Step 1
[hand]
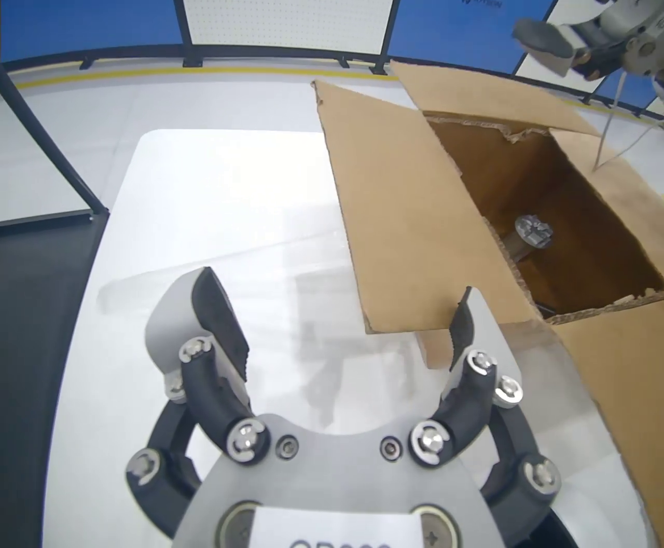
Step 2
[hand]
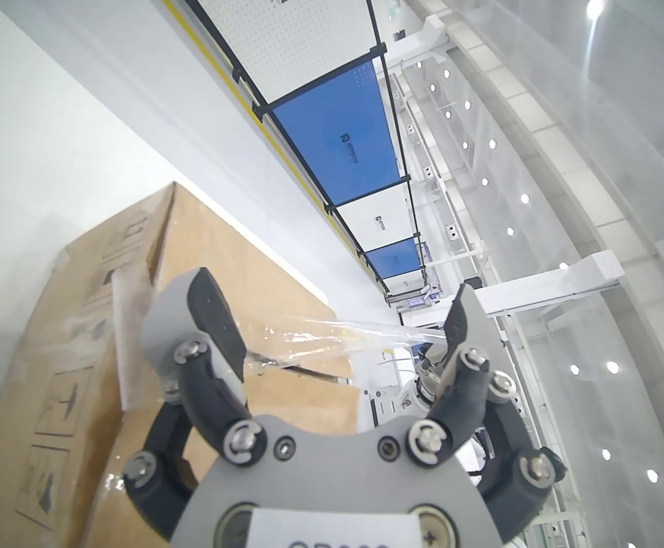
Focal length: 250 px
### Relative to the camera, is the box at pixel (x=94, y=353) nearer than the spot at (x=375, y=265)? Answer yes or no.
yes

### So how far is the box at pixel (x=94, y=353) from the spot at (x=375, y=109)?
about 2651 millimetres

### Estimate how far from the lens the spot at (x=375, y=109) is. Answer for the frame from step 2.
about 2222 millimetres

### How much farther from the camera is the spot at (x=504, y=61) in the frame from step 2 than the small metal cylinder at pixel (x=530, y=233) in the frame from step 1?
5927 millimetres

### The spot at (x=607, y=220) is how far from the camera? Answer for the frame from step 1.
about 287 millimetres

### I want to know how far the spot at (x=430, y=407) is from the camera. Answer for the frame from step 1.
about 260 millimetres

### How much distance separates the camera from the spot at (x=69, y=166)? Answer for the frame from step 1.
about 433 millimetres

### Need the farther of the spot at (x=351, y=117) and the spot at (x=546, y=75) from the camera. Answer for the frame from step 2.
the spot at (x=546, y=75)

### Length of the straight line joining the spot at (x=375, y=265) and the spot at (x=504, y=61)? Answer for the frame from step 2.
about 6962 millimetres

